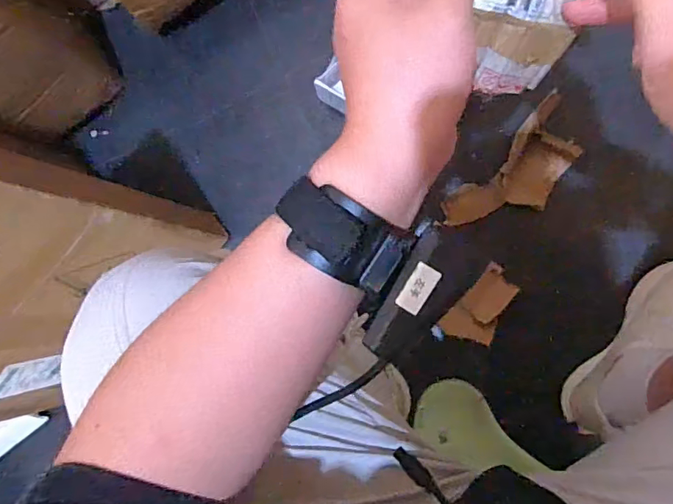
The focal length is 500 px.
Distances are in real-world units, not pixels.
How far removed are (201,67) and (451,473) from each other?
69.9cm

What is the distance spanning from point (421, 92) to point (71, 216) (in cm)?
47.6

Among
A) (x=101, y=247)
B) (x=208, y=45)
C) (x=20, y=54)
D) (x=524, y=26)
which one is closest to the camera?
(x=524, y=26)

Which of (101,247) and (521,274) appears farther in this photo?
(521,274)

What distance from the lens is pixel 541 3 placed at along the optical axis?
25.2 centimetres

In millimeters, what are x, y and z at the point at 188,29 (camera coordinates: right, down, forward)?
(-223, -339, 779)

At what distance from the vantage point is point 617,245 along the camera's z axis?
65.2cm

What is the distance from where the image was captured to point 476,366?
70.7cm

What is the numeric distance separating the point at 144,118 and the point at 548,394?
0.75 m

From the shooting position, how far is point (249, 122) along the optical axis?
34.48 inches

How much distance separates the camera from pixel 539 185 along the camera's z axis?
682 mm

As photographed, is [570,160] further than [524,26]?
Yes

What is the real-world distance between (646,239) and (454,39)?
0.55m

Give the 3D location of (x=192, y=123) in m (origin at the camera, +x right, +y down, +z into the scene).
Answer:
(-0.236, -0.211, 0.845)

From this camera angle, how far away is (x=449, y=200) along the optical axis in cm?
70.3

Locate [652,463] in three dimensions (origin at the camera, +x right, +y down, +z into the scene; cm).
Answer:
(24.2, 16.3, 37.0)

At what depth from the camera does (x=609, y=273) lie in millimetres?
660

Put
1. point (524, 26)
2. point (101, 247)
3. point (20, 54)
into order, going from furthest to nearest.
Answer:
point (20, 54)
point (101, 247)
point (524, 26)

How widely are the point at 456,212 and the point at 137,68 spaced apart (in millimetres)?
538

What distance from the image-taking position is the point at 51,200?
53.5 cm

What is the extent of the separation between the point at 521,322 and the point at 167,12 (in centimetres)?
67.6

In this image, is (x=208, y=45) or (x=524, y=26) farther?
(x=208, y=45)

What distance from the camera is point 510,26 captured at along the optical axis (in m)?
0.26
